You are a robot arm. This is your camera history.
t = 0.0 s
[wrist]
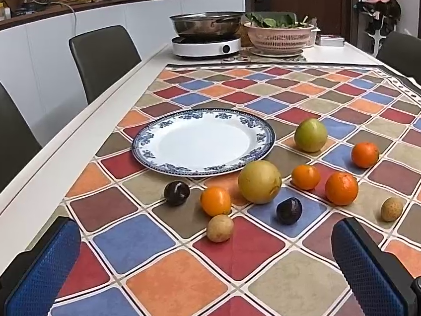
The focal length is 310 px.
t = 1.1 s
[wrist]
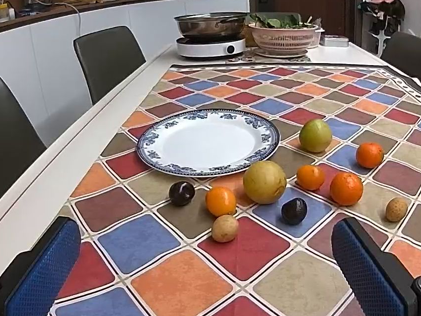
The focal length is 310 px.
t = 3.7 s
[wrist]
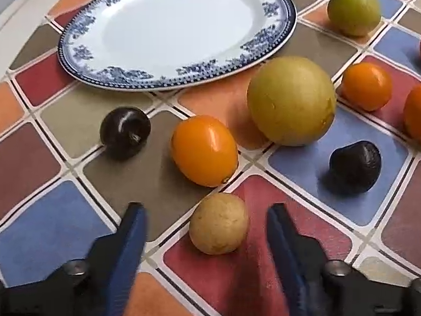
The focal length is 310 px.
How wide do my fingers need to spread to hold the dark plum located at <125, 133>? 0.030 meters
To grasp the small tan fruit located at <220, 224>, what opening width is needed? 0.025 meters
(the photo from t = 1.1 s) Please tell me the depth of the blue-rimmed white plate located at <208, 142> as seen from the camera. 0.478 meters
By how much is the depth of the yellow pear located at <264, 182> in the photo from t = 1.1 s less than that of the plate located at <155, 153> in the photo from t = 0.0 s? 0.127 meters
